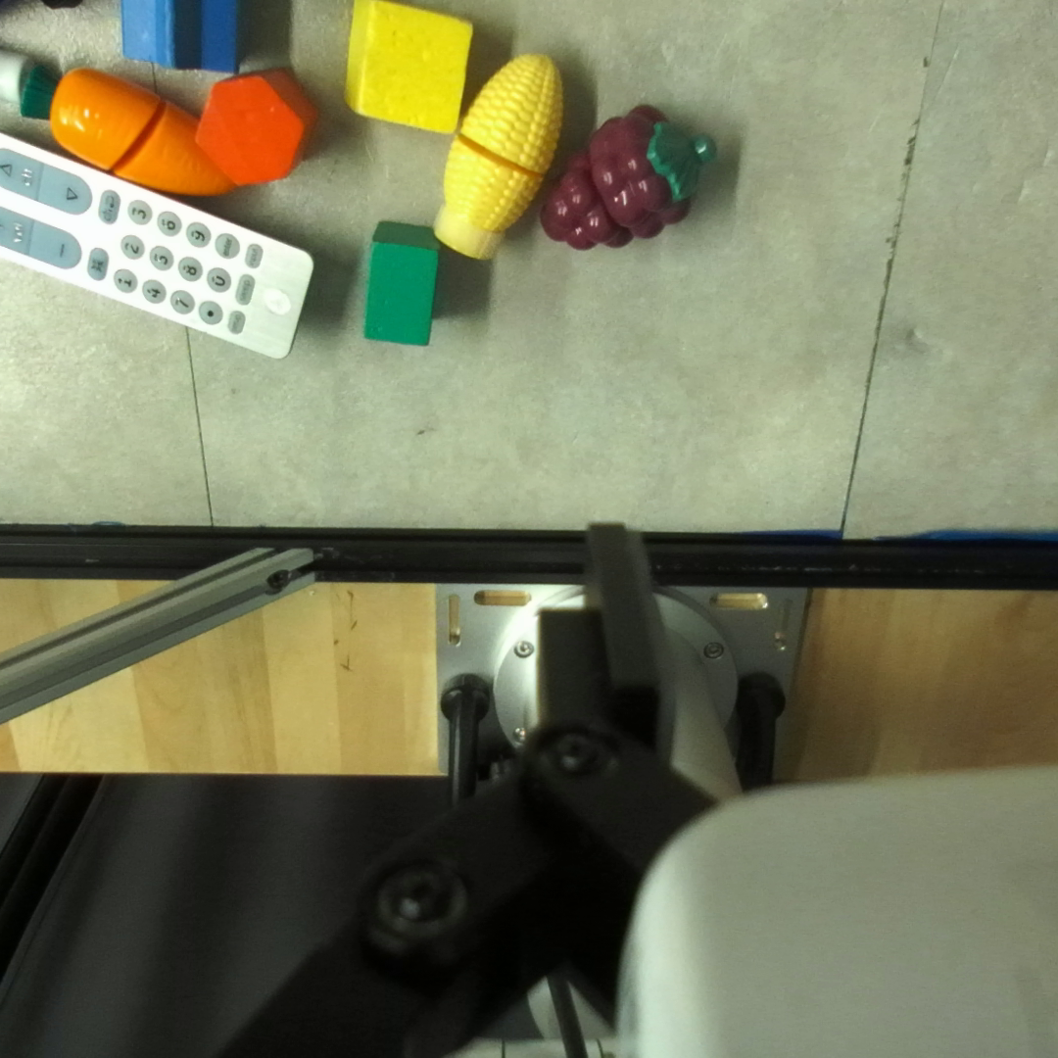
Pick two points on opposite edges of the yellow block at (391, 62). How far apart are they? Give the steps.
Actual size ≈ 4.3 cm
Edge pixels: (349, 56), (464, 73)
Size in pixels = √((464 - 349)² + (73 - 56)²) = 116 px
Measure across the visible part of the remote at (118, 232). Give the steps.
Actual size ≈ 4.7 cm
Edge pixels: (96, 292), (136, 185)
Size in pixels = √((136 - 96)² + (292 - 185)²) = 114 px
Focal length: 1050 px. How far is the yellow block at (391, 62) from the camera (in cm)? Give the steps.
Depth = focal length × actual size / size in pixels = 1050 × 4.3 / 116 = 38.9 cm
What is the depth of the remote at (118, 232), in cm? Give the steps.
Depth = focal length × actual size / size in pixels = 1050 × 4.7 / 114 = 43.3 cm
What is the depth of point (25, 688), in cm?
40.5
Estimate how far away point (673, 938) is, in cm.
7.2
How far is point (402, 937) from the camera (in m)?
0.092
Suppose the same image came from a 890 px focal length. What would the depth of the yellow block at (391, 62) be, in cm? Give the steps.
Depth = focal length × actual size / size in pixels = 890 × 4.3 / 116 = 33.0 cm
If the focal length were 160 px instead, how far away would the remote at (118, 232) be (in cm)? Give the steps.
Depth = focal length × actual size / size in pixels = 160 × 4.7 / 114 = 6.6 cm
